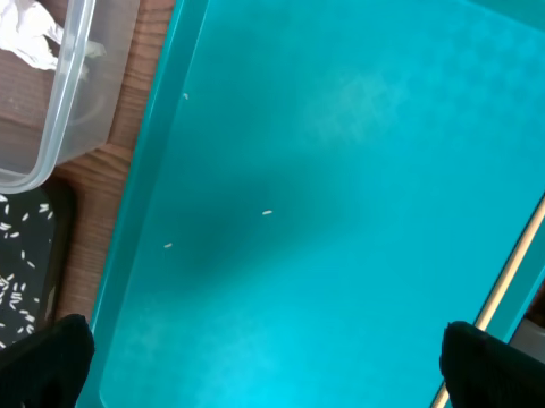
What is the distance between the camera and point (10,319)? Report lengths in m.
Approximately 0.272m.
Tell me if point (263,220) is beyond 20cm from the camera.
Yes.
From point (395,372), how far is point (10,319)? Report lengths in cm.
It's about 30.3cm.
